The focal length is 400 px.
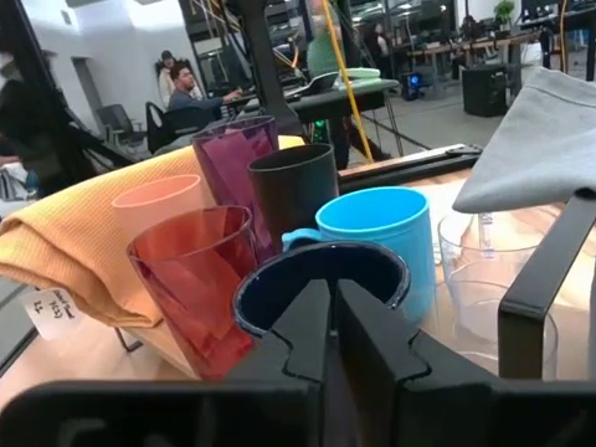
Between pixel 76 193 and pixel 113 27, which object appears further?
pixel 113 27

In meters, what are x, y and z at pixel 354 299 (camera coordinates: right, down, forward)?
(0.013, 0.017, 0.091)

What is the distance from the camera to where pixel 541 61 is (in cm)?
449.9

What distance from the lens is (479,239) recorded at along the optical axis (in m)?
0.287

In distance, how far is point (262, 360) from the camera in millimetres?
63

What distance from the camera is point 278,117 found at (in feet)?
2.260

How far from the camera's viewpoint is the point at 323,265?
0.881 feet

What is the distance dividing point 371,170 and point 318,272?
23.45 inches

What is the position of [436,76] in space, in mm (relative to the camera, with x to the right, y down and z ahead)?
(1866, -1983, 5401)

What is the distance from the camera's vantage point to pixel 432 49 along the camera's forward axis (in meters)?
5.092

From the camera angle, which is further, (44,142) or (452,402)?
(44,142)

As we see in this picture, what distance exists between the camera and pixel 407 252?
0.954 feet

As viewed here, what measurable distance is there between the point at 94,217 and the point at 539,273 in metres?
0.370

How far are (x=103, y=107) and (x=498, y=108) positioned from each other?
15.560 ft

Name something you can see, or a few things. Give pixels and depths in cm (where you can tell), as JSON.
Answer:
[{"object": "faceted red-tinted plastic cup", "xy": [193, 279], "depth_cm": 25.8}, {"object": "translucent purple cup", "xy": [235, 168], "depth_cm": 39.3}, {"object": "glossy dark navy mug", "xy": [320, 276]}, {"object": "pale orange cup", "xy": [159, 196]}, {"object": "matte black cup", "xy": [292, 186], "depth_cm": 33.0}, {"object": "bright blue handled mug", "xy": [374, 230], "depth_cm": 27.6}]

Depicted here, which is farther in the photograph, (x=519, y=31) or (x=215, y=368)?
(x=519, y=31)

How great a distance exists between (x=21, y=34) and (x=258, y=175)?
542 mm

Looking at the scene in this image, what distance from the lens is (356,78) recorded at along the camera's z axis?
3.832 feet
